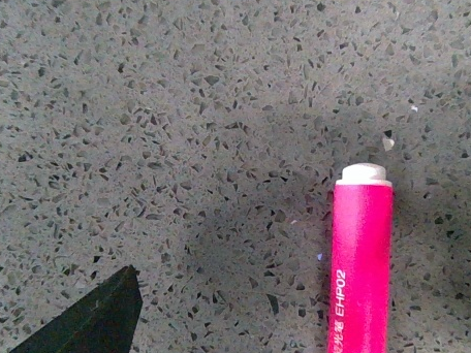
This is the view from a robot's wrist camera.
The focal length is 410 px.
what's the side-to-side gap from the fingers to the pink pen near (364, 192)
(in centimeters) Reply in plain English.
The side-to-side move that centers the gripper on the pink pen near (364, 192) is 1.5 centimeters right.
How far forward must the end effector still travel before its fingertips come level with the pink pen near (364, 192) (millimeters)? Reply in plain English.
Measured along the approach axis, the fingertips are short of the pink pen near (364, 192) by 11 millimeters.
